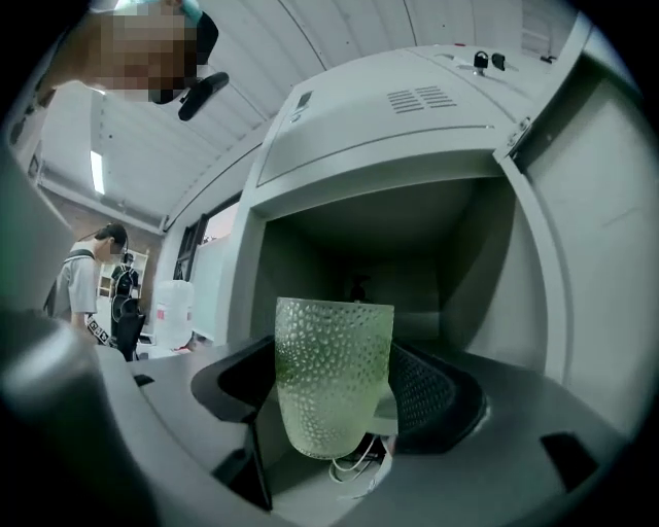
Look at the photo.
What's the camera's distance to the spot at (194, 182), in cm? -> 178.9 cm, roughly.
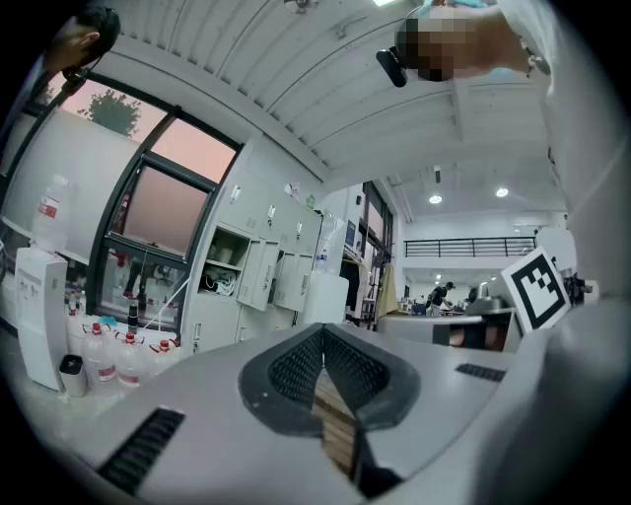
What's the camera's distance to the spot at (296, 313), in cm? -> 121.3 cm, roughly.
